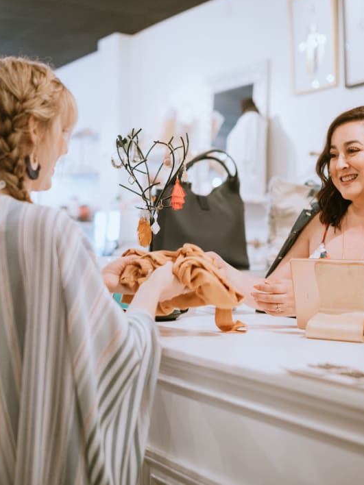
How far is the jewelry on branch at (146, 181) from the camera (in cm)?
190.3
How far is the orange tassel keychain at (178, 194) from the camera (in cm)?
192.2
